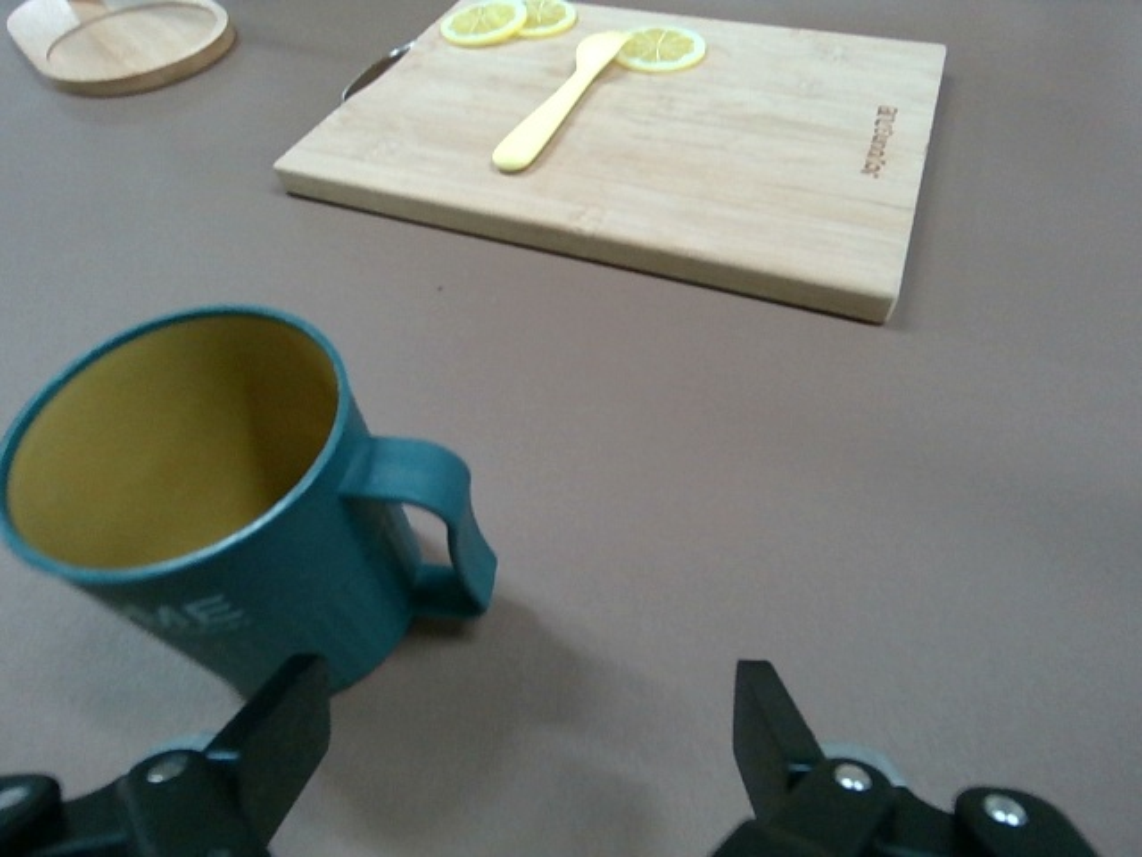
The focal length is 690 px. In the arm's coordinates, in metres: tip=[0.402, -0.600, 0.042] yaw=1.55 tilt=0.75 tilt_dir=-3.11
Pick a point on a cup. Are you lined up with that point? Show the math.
Cup: at (190, 518)
Going straight down, the gripper lands at: (551, 751)
Error right in the image: about -0.114 m
Error up in the image: about 0.065 m
Image right, in the arm's axes = (cos(yaw), sin(yaw)) = (cos(1.55), sin(1.55)) = (0.021, 1.000)
Image up, in the arm's axes = (-sin(yaw), cos(yaw)) = (-1.000, 0.021)
Move = error right * image right + error up * image up = -0.114 * (0.021, 1.000) + 0.065 * (-1.000, 0.021) = (-0.067, -0.113) m
New position = tip + move = (0.402, -0.600) + (-0.067, -0.113) = (0.335, -0.713) m
Length of the move = sqrt((-0.067)^2 + (-0.113)^2) = 0.131 m
Lined up (within 0.02 m)? 0.131 >= 0.02, so no
